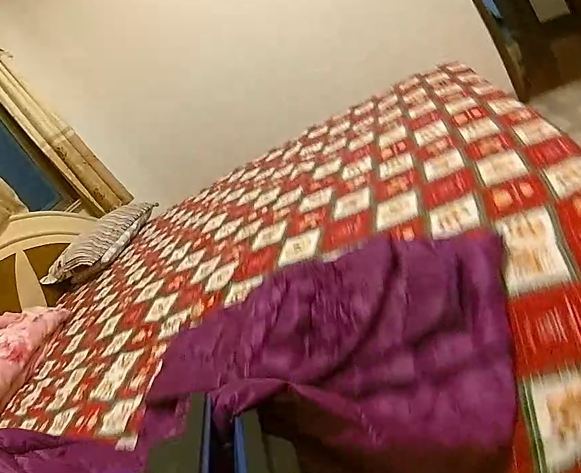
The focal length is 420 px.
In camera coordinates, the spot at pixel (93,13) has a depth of 2.374 metres.
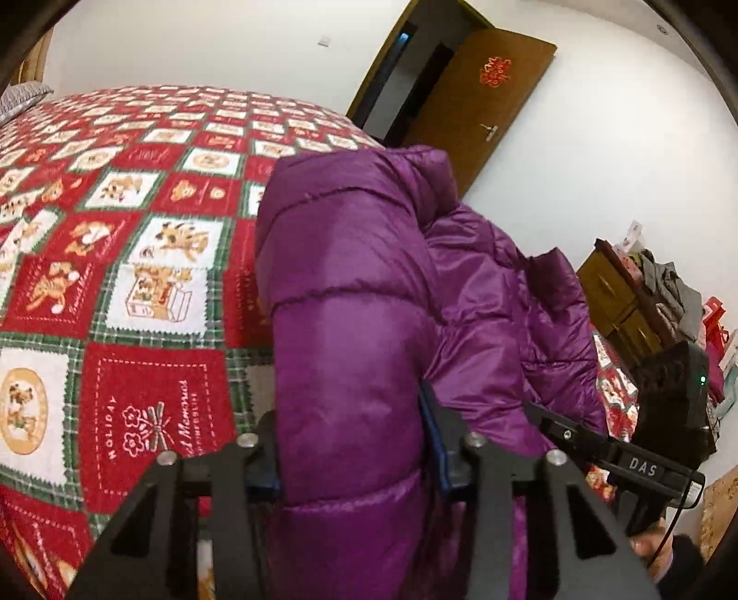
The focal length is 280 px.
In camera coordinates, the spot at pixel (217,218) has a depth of 0.237 metres.
